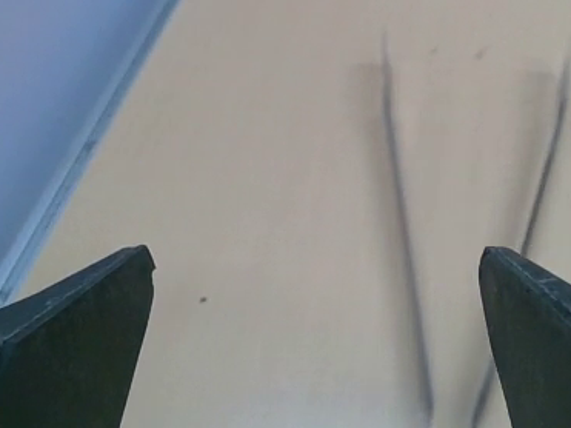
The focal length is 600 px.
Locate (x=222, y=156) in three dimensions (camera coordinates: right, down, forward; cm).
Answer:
(-4.2, -3.9, 41.2)

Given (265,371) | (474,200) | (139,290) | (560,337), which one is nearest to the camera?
(560,337)

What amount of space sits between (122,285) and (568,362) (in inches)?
3.63

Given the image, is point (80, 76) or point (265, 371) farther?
point (80, 76)

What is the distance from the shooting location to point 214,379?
0.32 metres

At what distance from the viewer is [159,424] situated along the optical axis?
316 millimetres

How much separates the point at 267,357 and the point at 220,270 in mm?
63

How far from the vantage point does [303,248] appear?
0.36 metres

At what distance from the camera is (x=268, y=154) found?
40.6cm

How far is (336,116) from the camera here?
415 mm

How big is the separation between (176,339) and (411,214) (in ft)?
0.50

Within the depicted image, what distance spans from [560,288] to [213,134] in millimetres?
340

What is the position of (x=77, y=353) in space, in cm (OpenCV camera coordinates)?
(-3.8, 2.5, 11.4)

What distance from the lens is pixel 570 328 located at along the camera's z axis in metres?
0.09

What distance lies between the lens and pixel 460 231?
34.7 centimetres

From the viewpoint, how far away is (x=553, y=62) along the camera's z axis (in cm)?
41.0

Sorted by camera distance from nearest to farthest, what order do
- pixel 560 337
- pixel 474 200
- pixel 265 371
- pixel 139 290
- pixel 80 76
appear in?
pixel 560 337
pixel 139 290
pixel 265 371
pixel 474 200
pixel 80 76

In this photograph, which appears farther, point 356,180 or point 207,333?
point 356,180

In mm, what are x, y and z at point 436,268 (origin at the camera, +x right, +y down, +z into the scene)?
(86, 31, 337)

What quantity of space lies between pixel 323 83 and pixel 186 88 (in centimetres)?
10.4

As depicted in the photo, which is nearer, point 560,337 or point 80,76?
point 560,337

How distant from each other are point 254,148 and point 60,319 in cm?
31.0

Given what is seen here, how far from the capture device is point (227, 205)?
0.39 metres
